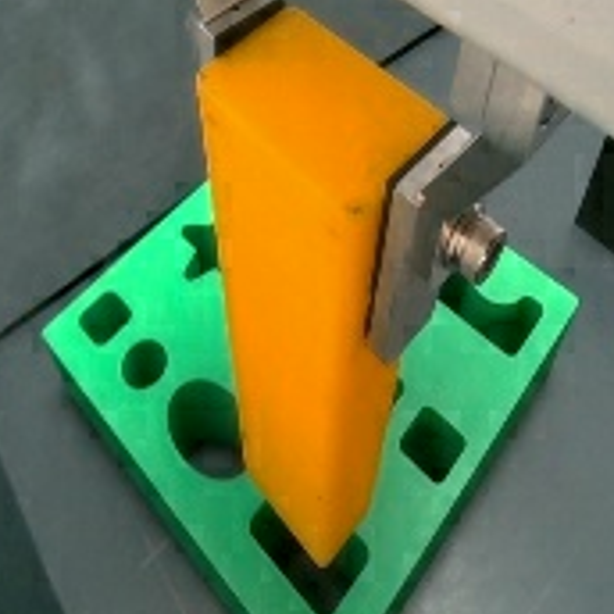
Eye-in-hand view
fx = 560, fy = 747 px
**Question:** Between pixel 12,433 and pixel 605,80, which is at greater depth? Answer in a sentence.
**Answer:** Given pixel 12,433 and pixel 605,80, the farther one from the lens is pixel 12,433.

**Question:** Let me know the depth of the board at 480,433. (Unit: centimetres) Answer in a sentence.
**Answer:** The camera's distance to the board at 480,433 comes out to 29.3 centimetres.

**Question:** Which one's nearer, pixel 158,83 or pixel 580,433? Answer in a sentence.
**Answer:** Comparing how far pixel 158,83 and pixel 580,433 are from the camera, the nearer is pixel 580,433.

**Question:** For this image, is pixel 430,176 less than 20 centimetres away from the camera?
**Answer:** yes

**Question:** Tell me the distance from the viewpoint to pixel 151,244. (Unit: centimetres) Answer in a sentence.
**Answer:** The depth at pixel 151,244 is 36.6 centimetres.

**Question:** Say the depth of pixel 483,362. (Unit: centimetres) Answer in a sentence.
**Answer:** The camera is separated from pixel 483,362 by 31.5 centimetres.

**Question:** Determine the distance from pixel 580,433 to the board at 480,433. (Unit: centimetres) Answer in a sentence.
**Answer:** Measured point to point, pixel 580,433 and the board at 480,433 are 9.7 centimetres apart.

